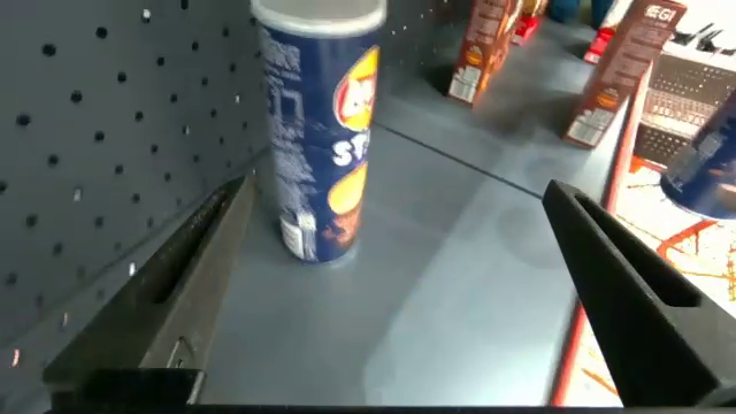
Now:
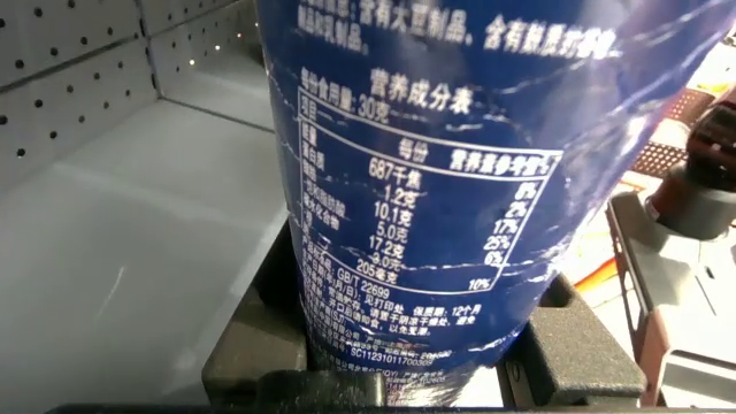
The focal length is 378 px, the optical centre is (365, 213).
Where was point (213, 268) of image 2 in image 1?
[409, 264]
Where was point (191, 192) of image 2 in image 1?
[391, 202]
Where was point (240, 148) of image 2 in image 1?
[424, 169]
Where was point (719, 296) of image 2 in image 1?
out of view
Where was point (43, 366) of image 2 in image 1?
[319, 308]
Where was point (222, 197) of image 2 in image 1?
[413, 209]
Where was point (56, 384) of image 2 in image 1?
[327, 320]
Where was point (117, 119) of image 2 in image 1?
hidden
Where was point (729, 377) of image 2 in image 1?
out of view
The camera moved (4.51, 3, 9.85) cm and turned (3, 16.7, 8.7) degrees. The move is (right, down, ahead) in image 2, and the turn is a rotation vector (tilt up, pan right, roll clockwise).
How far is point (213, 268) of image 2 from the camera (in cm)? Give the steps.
Match in image 1: (409, 264)
Lens distortion: small
With the camera's turn undone = (409, 264) rotated by (-3, -16.7, -8.7) degrees = (307, 286)
Parallax in x = 307 - 213 = 94 px
Pixels from centre = 307 - 365 = -58 px
Depth = (focal length * move right - pixels from centre * move ahead) / parallax = (378 * 4.51 - (-58) * 9.85) / 94 = (1704.78 - (-571.3)) / 94 = 2276.08 / 94 = 24.2 cm
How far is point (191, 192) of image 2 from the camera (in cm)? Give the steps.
Match in image 1: (391, 202)
Lens distortion: small
With the camera's turn undone = (391, 202) rotated by (-3, -16.7, -8.7) degrees = (279, 226)
Parallax in x = 279 - 191 = 88 px
Pixels from centre = 279 - 365 = -86 px
Depth = (focal length * move right - pixels from centre * move ahead) / parallax = (378 * 4.51 - (-86) * 9.85) / 88 = (1704.78 - (-847.1)) / 88 = 2551.88 / 88 = 29.0 cm
